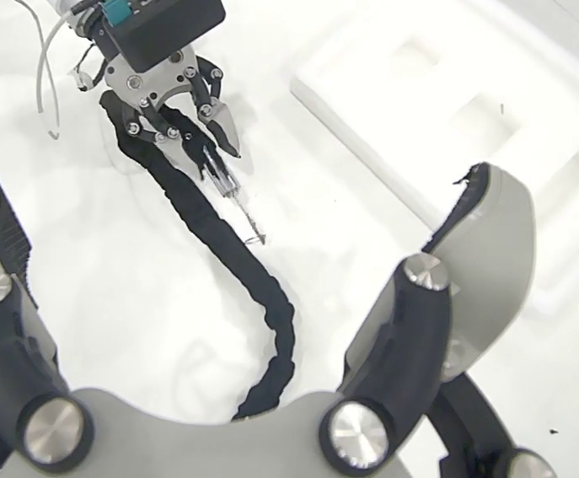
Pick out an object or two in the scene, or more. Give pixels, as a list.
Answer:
- key (227, 185)

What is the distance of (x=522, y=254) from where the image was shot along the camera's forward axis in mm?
89

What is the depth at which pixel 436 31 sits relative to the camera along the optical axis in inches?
15.88

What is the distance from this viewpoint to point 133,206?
0.414 m

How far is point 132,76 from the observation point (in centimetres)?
28.7

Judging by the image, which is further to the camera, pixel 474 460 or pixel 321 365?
pixel 321 365

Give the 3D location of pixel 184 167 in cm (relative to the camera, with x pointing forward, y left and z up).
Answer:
(41.6, 11.4, 7.4)

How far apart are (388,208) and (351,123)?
9.3cm

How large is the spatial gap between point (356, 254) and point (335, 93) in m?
0.158

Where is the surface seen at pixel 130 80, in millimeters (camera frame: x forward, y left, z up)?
(288, 126, 123)

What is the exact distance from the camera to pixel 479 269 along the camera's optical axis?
0.289 ft

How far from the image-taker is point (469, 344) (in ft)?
0.288

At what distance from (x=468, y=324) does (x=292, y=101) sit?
0.378m

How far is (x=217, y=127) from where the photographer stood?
316 millimetres

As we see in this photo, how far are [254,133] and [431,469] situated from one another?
0.345 meters

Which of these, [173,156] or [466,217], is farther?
[173,156]

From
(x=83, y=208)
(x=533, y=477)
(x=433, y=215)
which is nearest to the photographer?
(x=533, y=477)

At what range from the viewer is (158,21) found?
203mm
